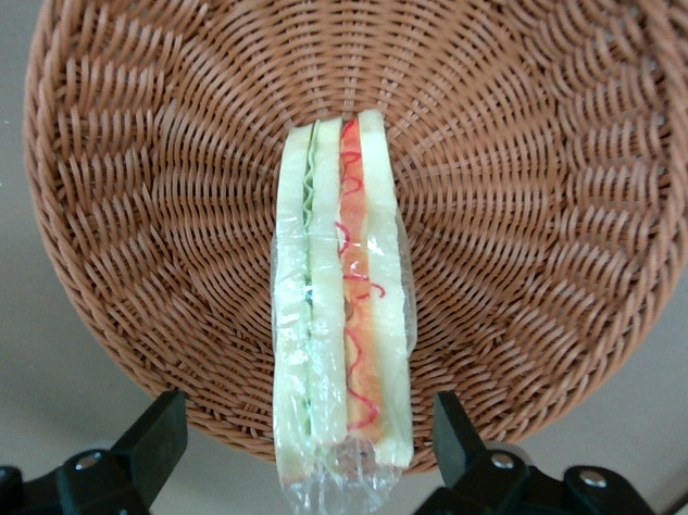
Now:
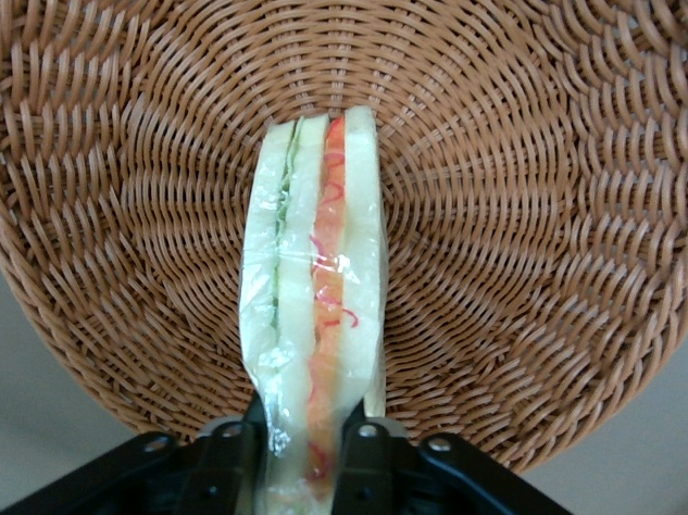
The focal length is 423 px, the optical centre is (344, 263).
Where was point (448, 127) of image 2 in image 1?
[448, 128]
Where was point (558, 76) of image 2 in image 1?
[546, 83]
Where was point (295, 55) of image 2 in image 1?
[312, 65]
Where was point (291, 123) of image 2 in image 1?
[310, 125]
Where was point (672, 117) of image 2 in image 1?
[644, 119]
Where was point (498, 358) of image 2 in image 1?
[495, 339]
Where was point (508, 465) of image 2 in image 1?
[504, 434]
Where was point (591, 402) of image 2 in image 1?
[578, 375]
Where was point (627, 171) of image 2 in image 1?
[608, 167]
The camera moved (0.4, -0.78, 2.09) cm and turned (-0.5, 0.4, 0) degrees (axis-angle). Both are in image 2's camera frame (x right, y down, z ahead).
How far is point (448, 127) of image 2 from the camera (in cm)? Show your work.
Match in image 1: (448, 128)
Lens distortion: small
Corrected for the turn = (448, 128) rotated by (0.5, -0.4, 0) degrees = (445, 124)
Parallax in x = 445 − 448 = -3 px, too small to triangulate
Estimated depth ≈ 18.4 cm
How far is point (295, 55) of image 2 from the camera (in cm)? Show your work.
Match in image 1: (312, 65)
Lens distortion: small
Corrected for the turn = (312, 65) rotated by (0.5, -0.4, 0) degrees = (309, 60)
Parallax in x = 309 − 295 = 14 px
Pixels from centre = 309 − 344 = -35 px
Depth = (focal length × move right − pixels from centre × move ahead) ÷ parallax = (423 × 0.4 − (-35) × 2.09) ÷ 14 = (169.2 − (-73.15)) ÷ 14 = 242.35 ÷ 14 = 17.3 cm
